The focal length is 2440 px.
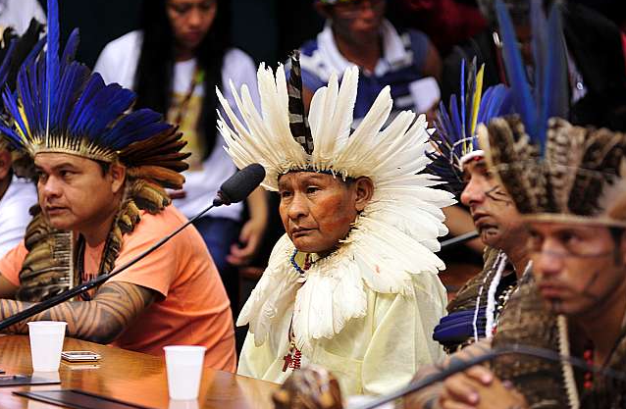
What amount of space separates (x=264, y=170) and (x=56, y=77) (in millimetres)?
1453

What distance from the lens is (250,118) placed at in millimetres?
7199

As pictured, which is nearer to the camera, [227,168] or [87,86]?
[87,86]

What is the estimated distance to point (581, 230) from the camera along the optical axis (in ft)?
14.1

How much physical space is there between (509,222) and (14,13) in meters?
5.27

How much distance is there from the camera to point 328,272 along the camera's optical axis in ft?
22.8

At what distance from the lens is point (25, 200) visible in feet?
33.0

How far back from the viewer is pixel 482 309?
641 cm

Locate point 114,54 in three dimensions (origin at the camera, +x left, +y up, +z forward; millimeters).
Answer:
(930, 702, 11407)

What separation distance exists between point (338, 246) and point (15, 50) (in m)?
2.43

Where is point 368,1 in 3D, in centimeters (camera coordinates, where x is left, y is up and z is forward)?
(-25, 92, 1103)

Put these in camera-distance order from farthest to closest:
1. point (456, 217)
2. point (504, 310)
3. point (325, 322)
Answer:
1. point (456, 217)
2. point (325, 322)
3. point (504, 310)

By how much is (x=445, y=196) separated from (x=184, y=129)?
14.0 feet

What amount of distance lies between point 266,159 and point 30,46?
88.5 inches

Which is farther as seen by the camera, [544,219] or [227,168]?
[227,168]

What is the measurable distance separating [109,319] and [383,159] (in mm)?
1146

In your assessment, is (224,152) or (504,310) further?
(224,152)

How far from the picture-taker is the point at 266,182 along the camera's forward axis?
742 cm

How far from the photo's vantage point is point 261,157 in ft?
23.8

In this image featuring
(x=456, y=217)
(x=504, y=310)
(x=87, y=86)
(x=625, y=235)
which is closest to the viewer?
(x=625, y=235)

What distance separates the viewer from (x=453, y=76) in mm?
11061

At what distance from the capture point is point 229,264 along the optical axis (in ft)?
36.7

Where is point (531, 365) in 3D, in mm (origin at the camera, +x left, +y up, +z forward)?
(-412, -303, 4597)
